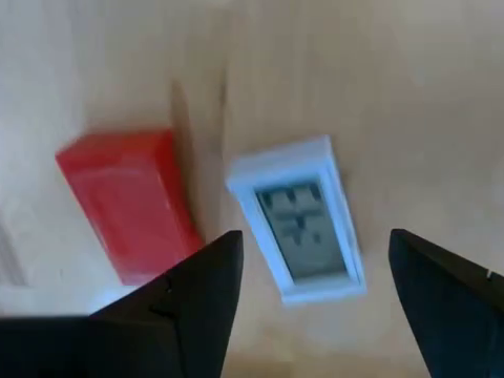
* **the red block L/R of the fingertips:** left
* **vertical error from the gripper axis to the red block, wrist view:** up by 1.0 centimetres
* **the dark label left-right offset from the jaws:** left by 0.6 centimetres
